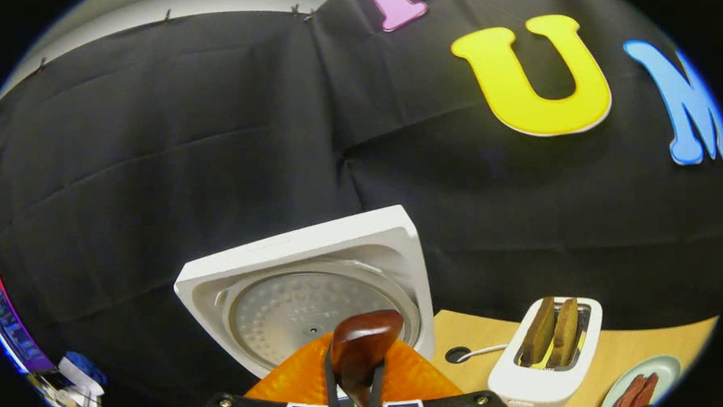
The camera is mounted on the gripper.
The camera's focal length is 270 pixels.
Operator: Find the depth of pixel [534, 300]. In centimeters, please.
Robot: 46.8 centimeters
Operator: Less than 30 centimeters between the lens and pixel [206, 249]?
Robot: nope
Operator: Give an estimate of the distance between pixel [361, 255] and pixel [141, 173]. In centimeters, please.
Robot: 69.9 centimeters
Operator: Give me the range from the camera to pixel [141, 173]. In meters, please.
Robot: 0.512 meters
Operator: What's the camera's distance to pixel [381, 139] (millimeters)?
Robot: 679 millimeters
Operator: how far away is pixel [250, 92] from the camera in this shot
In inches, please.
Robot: 26.3 inches
